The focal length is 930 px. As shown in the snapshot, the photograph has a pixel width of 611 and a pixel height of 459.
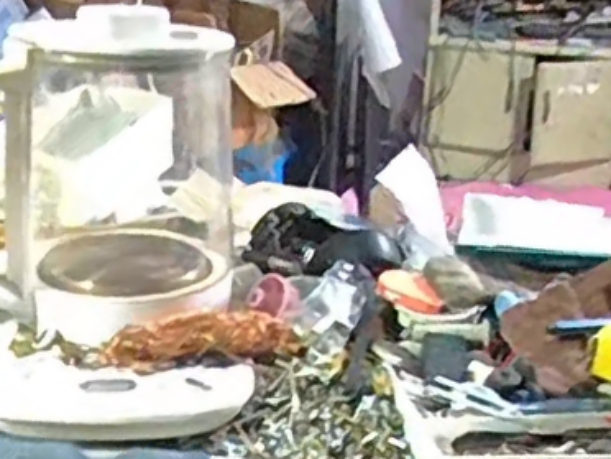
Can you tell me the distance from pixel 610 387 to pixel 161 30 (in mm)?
349

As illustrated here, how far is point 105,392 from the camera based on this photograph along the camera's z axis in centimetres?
53.0

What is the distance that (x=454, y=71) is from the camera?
105.18 inches

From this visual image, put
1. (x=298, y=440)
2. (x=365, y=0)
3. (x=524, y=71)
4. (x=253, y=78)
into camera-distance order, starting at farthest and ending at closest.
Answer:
(x=524, y=71)
(x=365, y=0)
(x=253, y=78)
(x=298, y=440)

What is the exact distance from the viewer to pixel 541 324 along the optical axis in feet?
1.896

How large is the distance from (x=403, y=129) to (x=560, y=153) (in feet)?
1.616

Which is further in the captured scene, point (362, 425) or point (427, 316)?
point (427, 316)

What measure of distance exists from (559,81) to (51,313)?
235.4 centimetres

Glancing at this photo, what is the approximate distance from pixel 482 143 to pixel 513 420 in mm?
2356

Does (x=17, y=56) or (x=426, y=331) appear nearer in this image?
(x=17, y=56)

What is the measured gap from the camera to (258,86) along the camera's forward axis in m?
1.983

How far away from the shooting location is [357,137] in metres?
2.644

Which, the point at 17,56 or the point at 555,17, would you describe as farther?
the point at 555,17

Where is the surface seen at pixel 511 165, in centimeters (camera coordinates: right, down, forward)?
(62.9, -19.5, 285.5)

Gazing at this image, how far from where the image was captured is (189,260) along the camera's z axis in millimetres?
635

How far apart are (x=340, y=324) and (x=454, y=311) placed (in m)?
0.075

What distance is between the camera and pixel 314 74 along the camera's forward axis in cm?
236.1

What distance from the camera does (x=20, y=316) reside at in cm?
57.9

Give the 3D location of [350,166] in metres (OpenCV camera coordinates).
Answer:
(0.129, -0.178, 2.668)

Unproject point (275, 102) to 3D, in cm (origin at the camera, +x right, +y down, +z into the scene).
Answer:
(-6.3, -26.2, 194.2)

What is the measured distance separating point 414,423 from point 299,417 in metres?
0.068

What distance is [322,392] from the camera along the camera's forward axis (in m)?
0.561

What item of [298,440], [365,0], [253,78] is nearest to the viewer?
[298,440]
